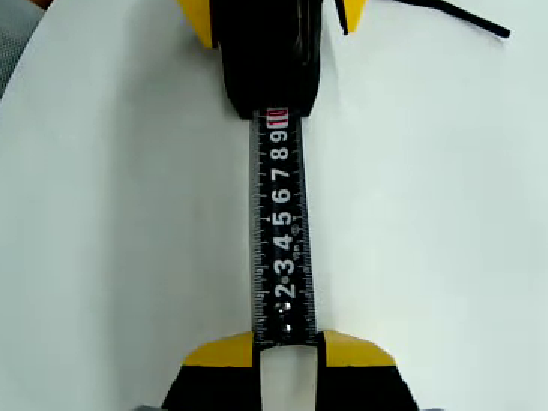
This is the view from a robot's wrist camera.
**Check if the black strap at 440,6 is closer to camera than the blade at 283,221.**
nope

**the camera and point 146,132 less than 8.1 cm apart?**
nope

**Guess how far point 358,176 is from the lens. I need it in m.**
about 0.145 m

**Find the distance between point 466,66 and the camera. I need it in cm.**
about 15.6 cm

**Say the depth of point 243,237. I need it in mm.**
about 143 mm

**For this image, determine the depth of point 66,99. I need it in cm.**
about 18.3 cm

